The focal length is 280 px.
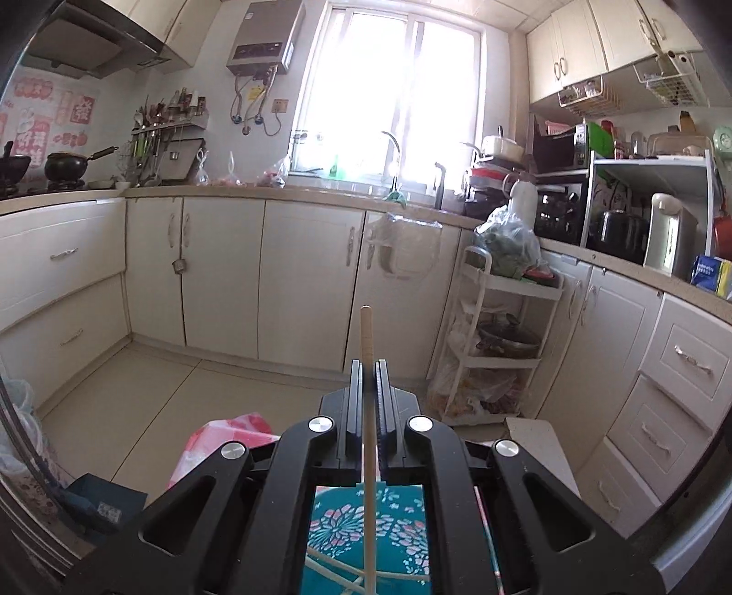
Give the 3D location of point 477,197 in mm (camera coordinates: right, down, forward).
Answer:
(621, -550, 1388)

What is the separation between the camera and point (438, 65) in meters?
1.295

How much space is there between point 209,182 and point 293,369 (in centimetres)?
90.3

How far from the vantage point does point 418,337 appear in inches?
44.34

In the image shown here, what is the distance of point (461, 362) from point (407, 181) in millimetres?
1075

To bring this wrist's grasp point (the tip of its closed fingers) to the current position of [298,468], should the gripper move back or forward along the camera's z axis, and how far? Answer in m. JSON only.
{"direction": "back", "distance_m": 0.069}

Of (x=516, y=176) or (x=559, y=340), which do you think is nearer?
(x=559, y=340)

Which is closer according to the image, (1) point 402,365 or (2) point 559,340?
(2) point 559,340

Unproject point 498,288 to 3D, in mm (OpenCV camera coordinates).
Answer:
(422, -28, 811)

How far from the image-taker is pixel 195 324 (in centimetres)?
107.5

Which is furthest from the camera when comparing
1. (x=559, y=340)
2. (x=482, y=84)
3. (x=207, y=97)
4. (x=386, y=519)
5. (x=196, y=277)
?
(x=482, y=84)

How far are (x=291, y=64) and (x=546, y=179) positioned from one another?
155.9cm

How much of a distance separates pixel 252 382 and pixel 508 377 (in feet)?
3.508

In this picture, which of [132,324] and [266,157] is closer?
[132,324]

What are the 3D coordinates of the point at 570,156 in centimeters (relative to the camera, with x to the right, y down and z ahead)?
(105.5, -72.0, 101.8)

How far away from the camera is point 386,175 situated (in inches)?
58.48

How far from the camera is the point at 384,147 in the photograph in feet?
4.744

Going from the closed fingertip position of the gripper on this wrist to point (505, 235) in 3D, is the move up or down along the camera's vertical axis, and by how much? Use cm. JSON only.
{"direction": "up", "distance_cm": 22.9}

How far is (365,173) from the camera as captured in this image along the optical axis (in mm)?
1483

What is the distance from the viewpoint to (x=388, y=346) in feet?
3.719

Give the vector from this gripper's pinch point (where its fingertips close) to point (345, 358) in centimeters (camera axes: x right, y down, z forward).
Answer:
(-7.6, 21.8, 101.6)

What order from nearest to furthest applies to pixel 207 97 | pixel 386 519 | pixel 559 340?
pixel 386 519 → pixel 559 340 → pixel 207 97

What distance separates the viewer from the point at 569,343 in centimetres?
79.1

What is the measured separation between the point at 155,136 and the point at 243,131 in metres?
0.577

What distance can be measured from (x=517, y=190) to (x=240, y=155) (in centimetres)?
143.3

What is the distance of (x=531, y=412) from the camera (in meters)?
0.917

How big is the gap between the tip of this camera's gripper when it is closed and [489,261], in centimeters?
78.9
